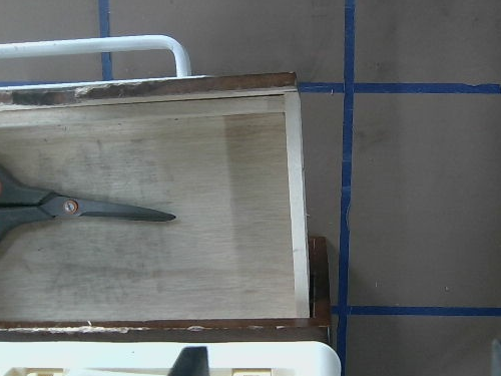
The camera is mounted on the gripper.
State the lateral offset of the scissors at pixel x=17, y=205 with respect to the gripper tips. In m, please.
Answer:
0.241 m left
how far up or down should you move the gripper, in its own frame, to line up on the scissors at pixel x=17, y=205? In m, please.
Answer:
0.021 m up
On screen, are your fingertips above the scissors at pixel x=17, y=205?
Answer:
no
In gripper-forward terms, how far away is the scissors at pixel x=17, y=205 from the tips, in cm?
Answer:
19.8 cm
